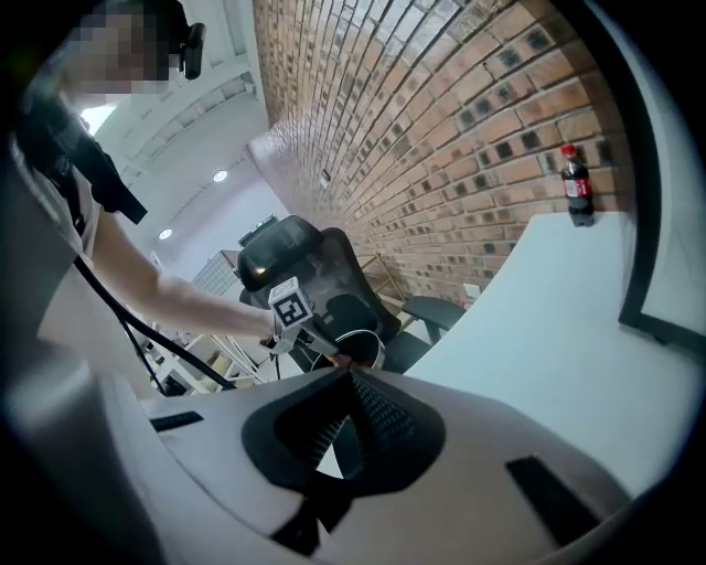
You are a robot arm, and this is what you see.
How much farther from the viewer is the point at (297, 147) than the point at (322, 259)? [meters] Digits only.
0.61
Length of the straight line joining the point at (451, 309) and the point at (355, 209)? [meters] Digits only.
1.05
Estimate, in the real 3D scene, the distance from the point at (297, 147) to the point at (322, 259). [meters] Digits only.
1.35
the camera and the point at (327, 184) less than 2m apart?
Yes
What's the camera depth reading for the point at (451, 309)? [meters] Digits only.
0.42
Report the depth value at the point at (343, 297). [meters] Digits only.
0.66
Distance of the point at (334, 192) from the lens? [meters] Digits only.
1.32
